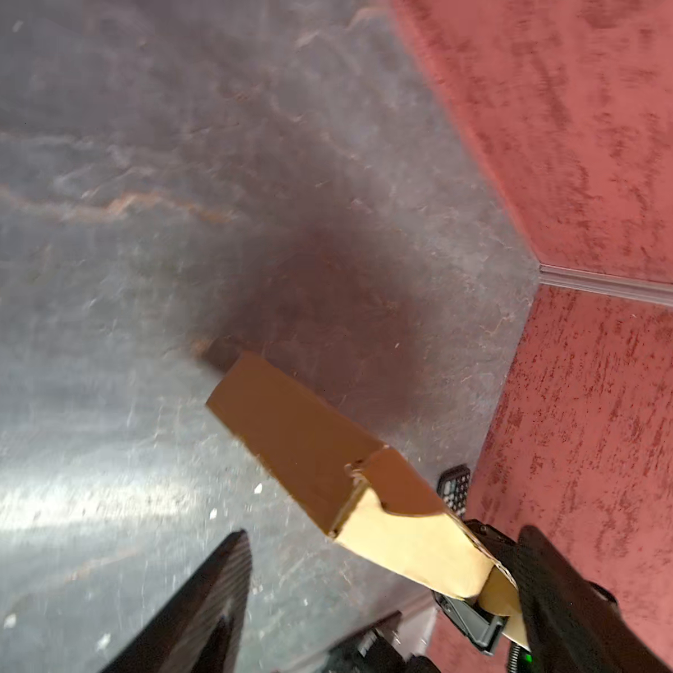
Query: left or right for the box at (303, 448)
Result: Left.
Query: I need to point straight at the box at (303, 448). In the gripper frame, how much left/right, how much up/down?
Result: Left: 1.9 inches, down: 2.8 inches.
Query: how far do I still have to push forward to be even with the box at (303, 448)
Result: 4.3 inches.
